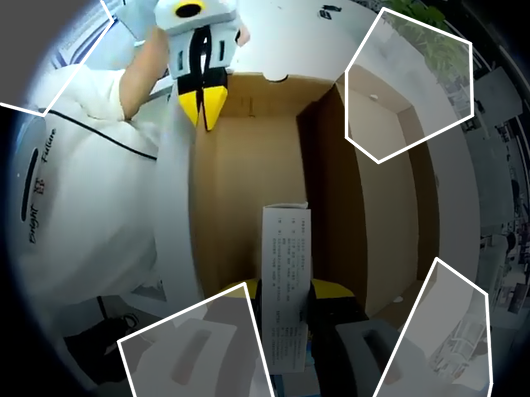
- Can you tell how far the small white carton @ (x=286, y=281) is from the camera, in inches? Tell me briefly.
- That's 3.5 inches.
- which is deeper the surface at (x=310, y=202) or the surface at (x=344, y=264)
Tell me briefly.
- The surface at (x=310, y=202), it's more distant.
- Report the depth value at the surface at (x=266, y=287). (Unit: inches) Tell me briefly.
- 3.4 inches or so.
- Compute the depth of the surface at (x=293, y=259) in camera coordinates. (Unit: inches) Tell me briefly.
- Its depth is about 3.6 inches.
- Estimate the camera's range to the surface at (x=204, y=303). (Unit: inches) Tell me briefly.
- Roughly 7.8 inches.
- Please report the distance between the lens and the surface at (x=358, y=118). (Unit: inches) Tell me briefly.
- Its depth is about 7.0 inches.
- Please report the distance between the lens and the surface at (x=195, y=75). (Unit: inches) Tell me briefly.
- It's roughly 5.1 inches from the lens.
